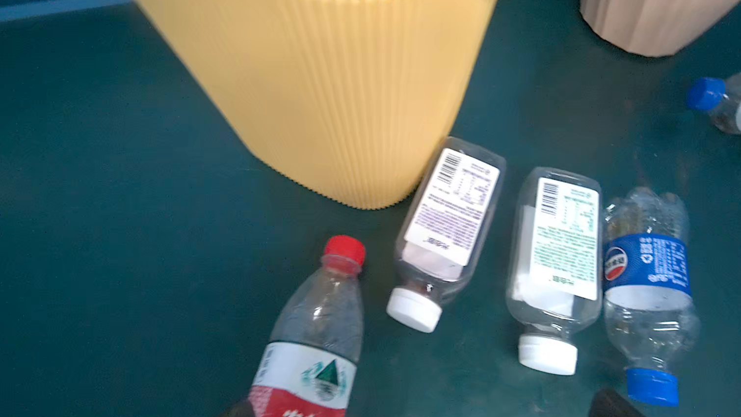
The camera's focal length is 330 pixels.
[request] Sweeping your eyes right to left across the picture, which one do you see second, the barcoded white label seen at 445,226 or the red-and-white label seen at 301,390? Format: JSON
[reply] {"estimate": "the red-and-white label"}
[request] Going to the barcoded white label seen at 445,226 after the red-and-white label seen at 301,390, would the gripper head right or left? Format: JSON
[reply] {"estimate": "right"}
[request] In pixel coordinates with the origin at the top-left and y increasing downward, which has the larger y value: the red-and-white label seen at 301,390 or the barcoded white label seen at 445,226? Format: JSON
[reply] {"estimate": "the red-and-white label"}
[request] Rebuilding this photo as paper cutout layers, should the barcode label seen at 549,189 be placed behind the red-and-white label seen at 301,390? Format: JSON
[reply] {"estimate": "yes"}
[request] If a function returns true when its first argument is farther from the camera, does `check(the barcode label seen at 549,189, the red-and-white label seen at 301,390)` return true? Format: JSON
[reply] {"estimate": "yes"}
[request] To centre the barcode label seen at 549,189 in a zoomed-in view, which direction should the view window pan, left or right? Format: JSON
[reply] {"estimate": "right"}
